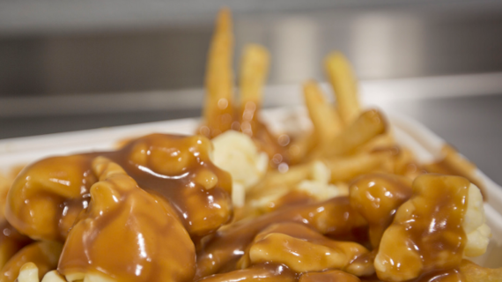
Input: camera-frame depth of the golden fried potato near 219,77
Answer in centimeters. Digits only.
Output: 27.1
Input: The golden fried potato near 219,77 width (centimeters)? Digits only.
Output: 1.1
